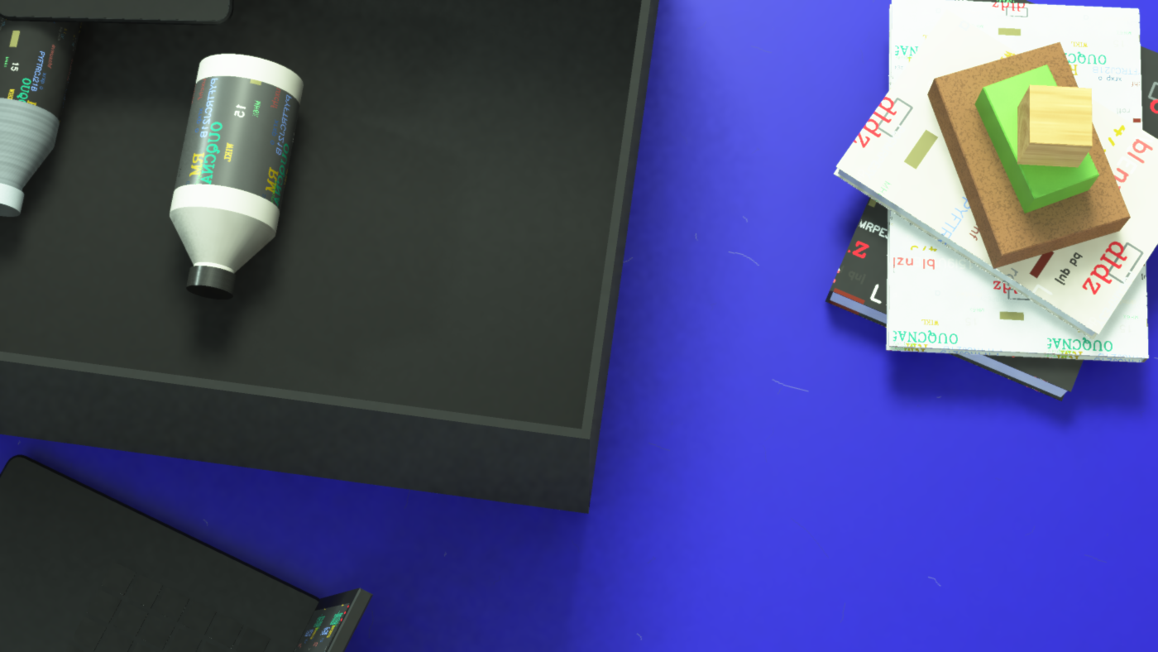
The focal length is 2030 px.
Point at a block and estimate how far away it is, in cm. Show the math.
Pixel: (1055, 126)
Edges: (1055, 86), (1055, 165)
Span in pixels = 165 - 86 = 79 px
Real span ≈ 4.8 cm
Distance = focal length · real span / span in pixels = 2030 · 4.8 / 79 = 123.3 cm
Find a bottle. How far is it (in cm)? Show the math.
Pixel: (233, 166)
Edges: (208, 297), (254, 57)
Span in pixels = √((254 - 208)² + (297 - 57)²) = 244 px
Real span ≈ 15.6 cm
Distance = focal length · real span / span in pixels = 2030 · 15.6 / 244 = 129.8 cm
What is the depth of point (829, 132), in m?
1.36
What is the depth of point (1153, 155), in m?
1.30
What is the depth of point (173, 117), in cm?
136.1
